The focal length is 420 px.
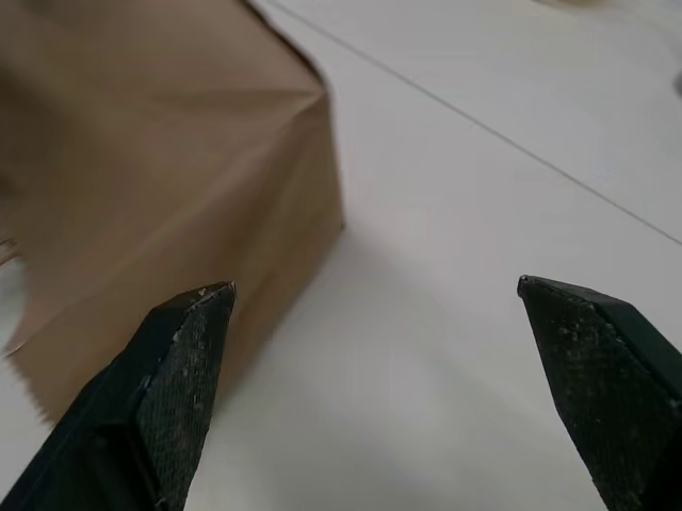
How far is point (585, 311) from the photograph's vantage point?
3.03 inches

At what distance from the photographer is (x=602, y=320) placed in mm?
72

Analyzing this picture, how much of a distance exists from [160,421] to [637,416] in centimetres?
7.3

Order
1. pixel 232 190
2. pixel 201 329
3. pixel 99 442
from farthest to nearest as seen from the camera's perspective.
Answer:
pixel 232 190
pixel 201 329
pixel 99 442

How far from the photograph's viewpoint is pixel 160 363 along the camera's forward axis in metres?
0.065

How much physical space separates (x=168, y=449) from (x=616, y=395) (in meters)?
0.072

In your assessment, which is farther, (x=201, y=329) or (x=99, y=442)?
(x=201, y=329)

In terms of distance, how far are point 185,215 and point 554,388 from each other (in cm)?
10.4

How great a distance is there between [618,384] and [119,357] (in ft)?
0.263

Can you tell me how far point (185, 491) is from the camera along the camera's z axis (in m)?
0.073

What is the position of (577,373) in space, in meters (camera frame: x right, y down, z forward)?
(0.046, 0.023, 0.079)

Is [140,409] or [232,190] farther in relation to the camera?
[232,190]

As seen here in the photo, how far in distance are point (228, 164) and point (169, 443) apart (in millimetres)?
84

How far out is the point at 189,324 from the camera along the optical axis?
0.249ft

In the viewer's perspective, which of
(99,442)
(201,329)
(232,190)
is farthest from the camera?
(232,190)

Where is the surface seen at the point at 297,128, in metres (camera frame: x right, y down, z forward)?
(-0.012, -0.040, 0.135)

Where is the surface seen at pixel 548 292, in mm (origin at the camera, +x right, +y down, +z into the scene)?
(46, 8, 91)

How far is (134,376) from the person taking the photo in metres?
0.063

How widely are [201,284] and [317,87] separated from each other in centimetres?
7.2

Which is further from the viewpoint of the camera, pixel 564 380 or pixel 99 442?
pixel 564 380

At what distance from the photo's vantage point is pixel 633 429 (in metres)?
0.064

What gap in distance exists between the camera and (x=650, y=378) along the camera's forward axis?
61 millimetres

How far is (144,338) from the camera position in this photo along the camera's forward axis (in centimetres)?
7.0
